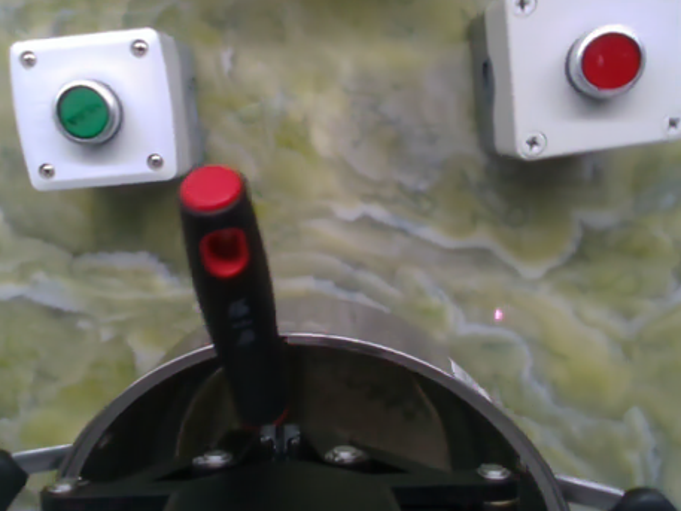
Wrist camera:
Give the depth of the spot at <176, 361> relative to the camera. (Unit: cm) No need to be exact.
28cm
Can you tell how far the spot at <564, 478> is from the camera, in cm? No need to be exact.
31cm
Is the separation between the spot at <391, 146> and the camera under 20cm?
No
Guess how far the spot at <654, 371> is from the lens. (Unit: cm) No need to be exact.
41cm
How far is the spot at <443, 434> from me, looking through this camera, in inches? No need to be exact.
16in
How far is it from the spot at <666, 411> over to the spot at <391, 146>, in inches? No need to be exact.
9in
